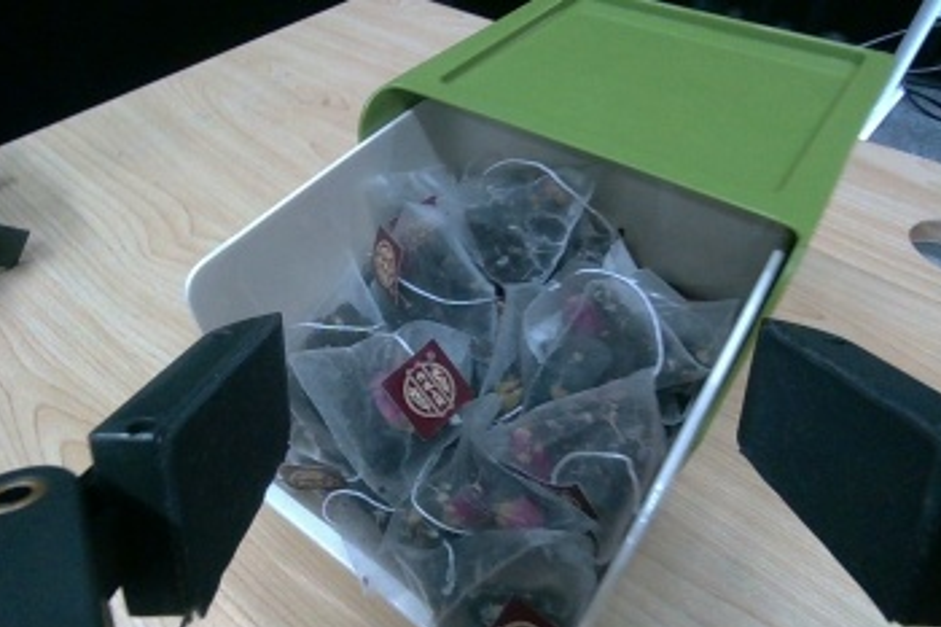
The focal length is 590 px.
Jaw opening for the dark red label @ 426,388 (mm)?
About 19 millimetres, judging by the image.
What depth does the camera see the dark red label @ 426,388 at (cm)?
Close to 16.0 centimetres.
